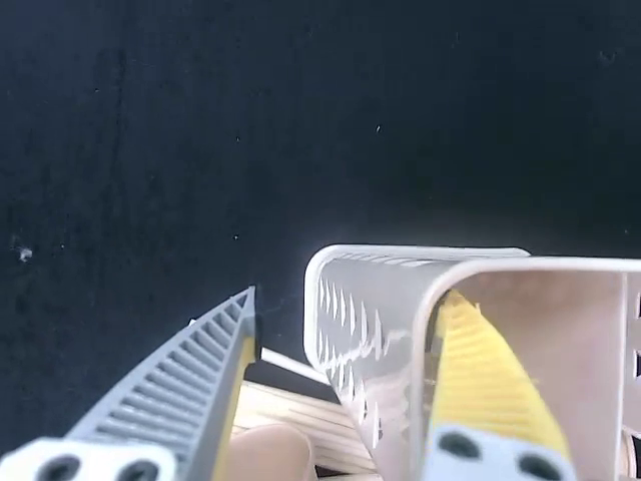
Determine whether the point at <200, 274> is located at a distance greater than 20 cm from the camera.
yep
